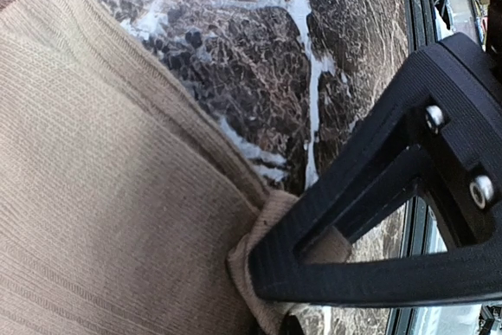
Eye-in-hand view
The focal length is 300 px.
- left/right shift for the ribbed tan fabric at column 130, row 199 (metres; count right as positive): -0.037
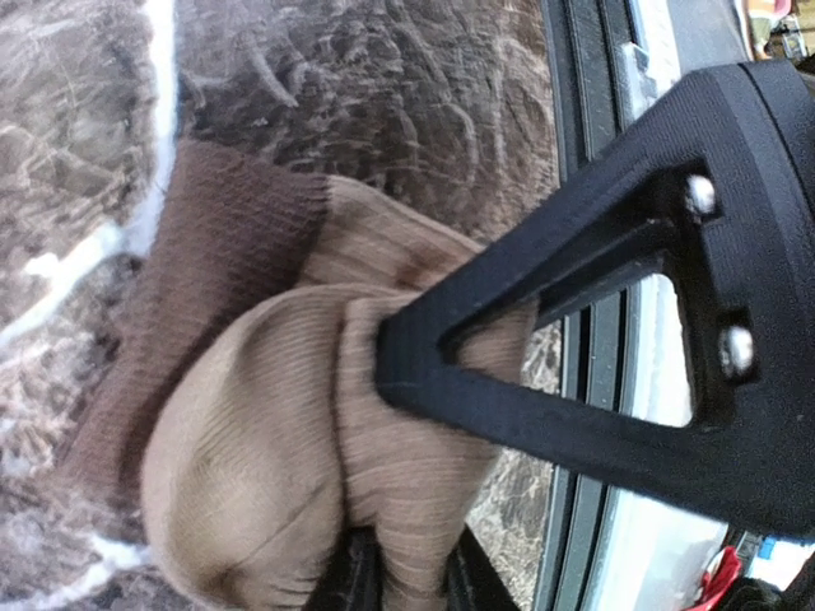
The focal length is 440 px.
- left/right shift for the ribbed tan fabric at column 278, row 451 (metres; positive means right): -0.024
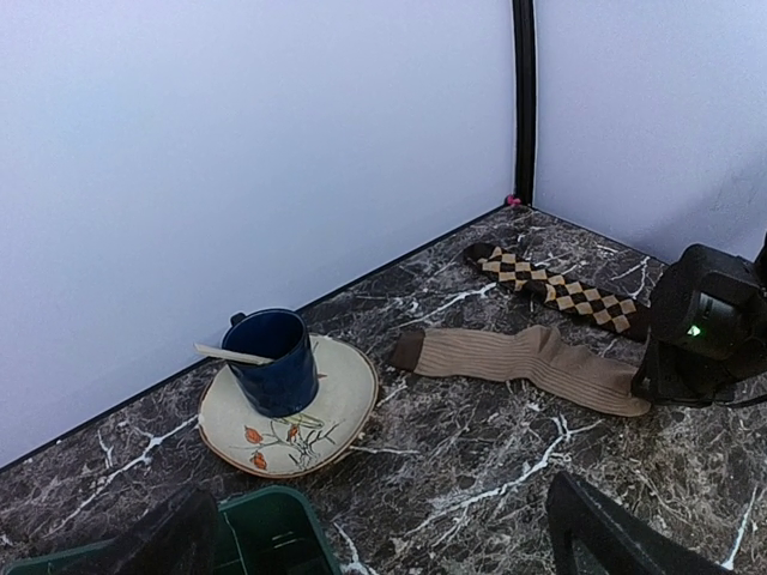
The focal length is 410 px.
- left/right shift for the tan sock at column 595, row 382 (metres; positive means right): +0.246
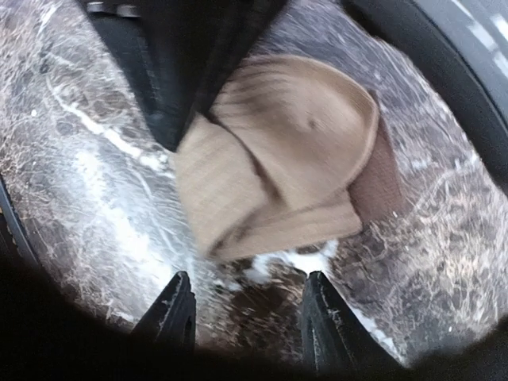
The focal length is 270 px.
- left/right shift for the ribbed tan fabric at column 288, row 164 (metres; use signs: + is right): +0.016
